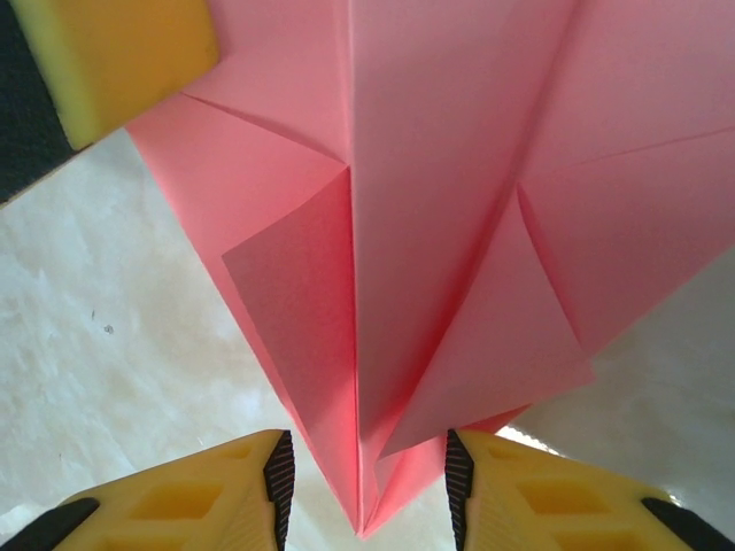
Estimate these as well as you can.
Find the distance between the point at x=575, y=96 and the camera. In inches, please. About 2.9 inches from the camera.
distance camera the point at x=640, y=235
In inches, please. It's 3.0 inches away.
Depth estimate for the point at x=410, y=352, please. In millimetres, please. I'd estimate 89 millimetres.
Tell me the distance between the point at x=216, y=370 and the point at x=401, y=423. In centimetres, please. Around 7.9 centimetres.
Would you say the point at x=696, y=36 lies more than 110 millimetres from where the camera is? No.
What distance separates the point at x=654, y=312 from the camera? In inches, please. 3.4 inches from the camera.
